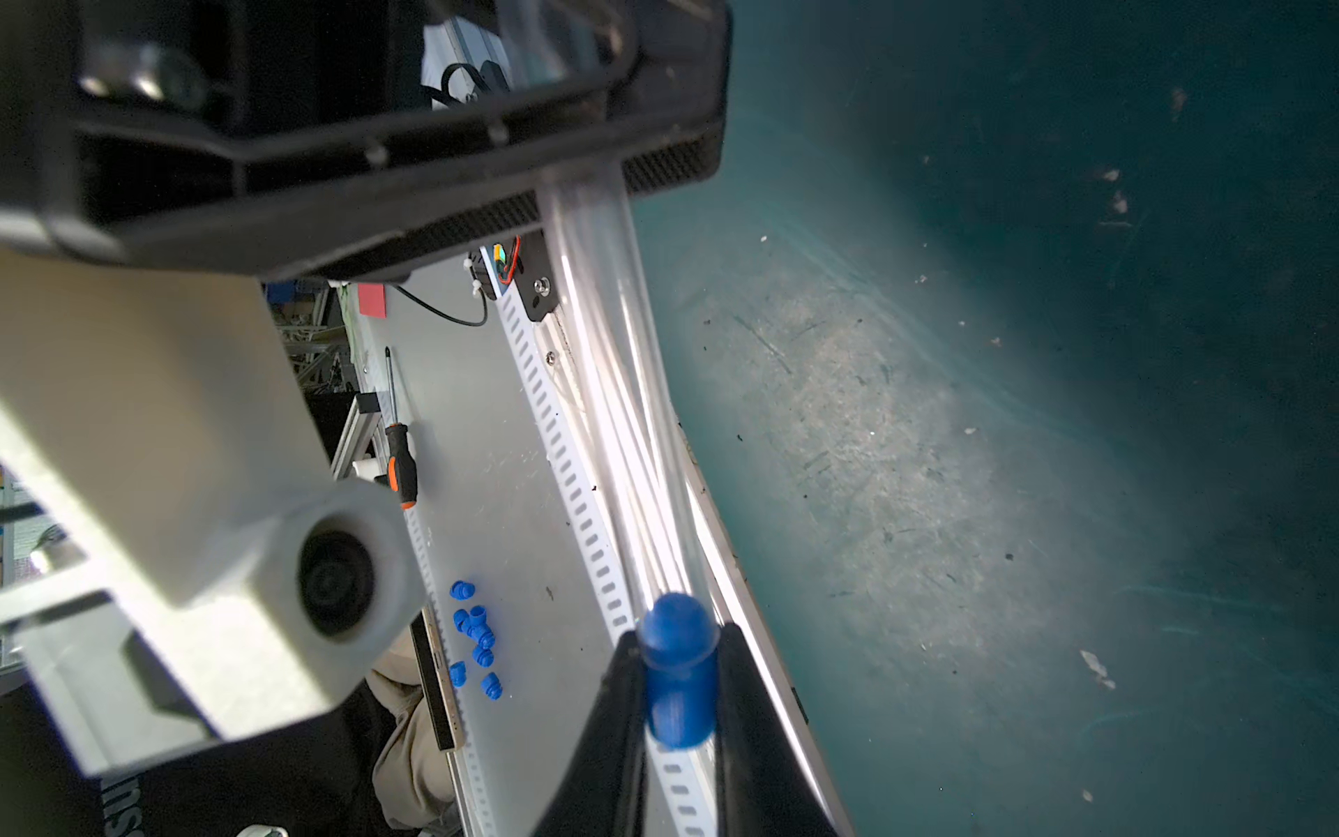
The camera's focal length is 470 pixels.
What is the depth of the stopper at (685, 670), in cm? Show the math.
True size ≈ 1.2 cm
Edge pixels: (646, 675), (716, 667)
Apparent size = √((716 − 646)² + (675 − 667)²) = 70 px
Depth = focal length × true size ÷ apparent size = 470 × 1.2 ÷ 70 = 8.1 cm
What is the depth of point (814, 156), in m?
0.203
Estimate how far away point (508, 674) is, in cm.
46.5
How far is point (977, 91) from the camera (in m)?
0.161
